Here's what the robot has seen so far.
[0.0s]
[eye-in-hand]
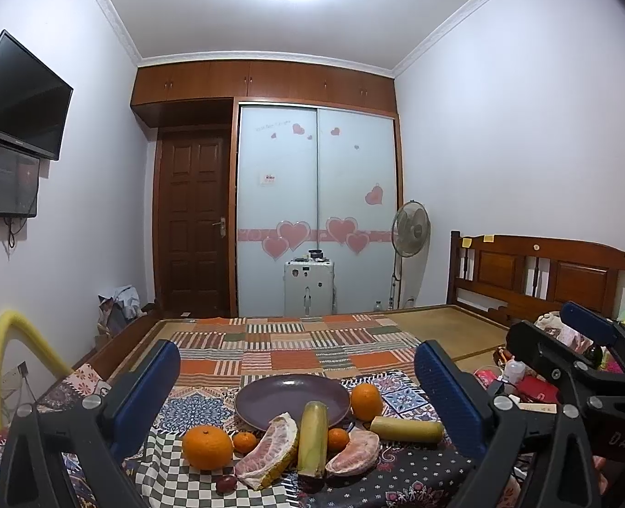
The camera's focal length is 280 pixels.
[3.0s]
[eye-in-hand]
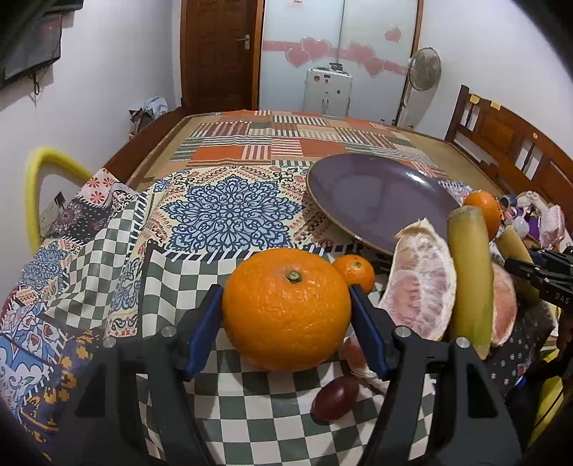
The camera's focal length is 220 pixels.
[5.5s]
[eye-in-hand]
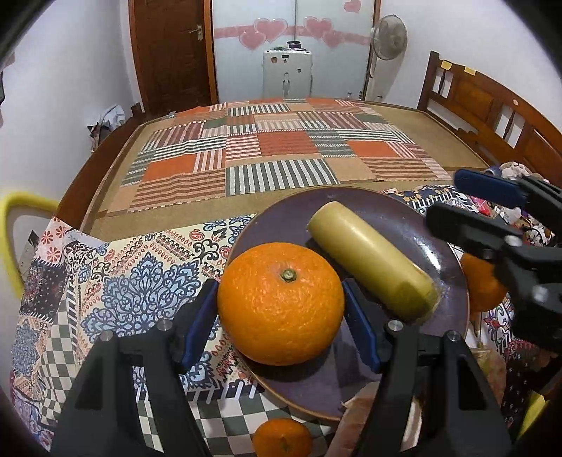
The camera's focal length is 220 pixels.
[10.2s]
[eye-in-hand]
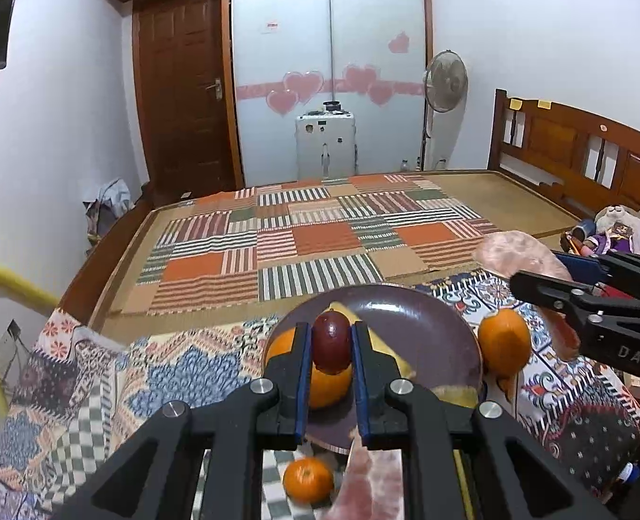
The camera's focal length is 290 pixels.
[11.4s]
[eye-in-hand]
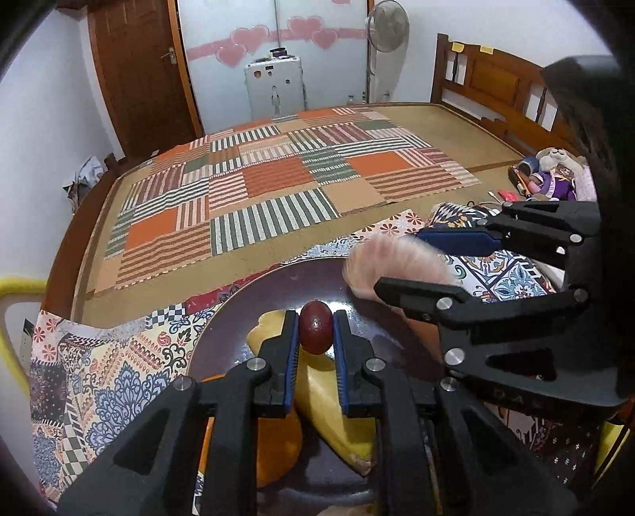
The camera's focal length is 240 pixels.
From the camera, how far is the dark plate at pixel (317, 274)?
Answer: It's roughly 0.18 m from the lens.
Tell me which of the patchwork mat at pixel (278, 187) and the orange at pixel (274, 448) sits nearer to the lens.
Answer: It's the orange.
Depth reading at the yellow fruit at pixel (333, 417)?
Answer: The yellow fruit at pixel (333, 417) sits about 0.10 m away.
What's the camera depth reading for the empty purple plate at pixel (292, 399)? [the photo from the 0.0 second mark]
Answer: About 0.45 m.
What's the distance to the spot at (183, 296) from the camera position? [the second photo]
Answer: 0.14 m, roughly.
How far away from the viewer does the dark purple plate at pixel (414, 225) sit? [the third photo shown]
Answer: 0.17 m or so.
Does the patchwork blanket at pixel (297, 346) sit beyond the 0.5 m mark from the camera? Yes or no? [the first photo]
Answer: Yes
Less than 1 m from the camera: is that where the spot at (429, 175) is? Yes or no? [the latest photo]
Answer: Yes
